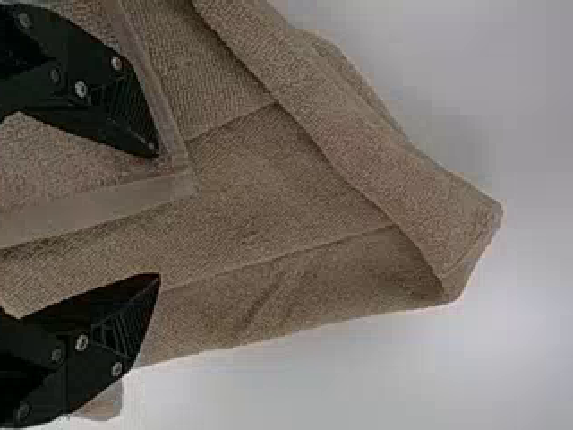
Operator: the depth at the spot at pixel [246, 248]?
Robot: 25.0 centimetres.
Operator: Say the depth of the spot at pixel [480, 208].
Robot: 22.7 centimetres.
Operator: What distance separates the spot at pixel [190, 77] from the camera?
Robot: 21.4 centimetres.
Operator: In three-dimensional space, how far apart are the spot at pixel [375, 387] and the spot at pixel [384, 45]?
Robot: 25.8 centimetres.
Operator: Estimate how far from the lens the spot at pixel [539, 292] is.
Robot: 32.0 centimetres.
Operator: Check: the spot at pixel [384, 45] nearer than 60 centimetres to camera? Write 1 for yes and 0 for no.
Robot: 1
